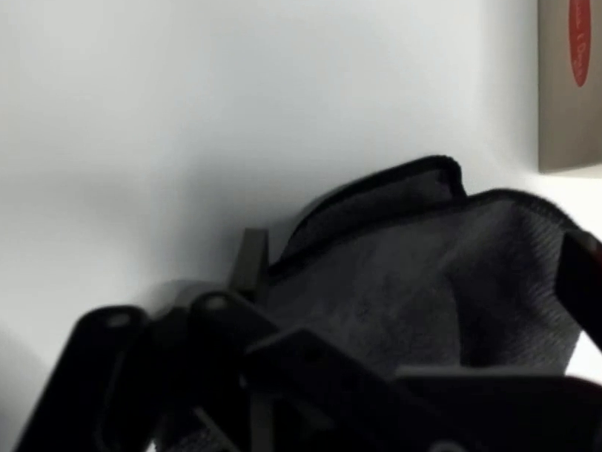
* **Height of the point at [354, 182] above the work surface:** 0.0 centimetres
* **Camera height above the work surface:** 24.9 centimetres
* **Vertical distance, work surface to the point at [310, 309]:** 1.7 centimetres
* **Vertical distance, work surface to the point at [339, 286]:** 1.9 centimetres
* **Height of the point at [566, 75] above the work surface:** 2.3 centimetres
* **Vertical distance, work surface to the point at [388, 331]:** 2.2 centimetres
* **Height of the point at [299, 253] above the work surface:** 1.5 centimetres
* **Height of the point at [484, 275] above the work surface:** 3.1 centimetres
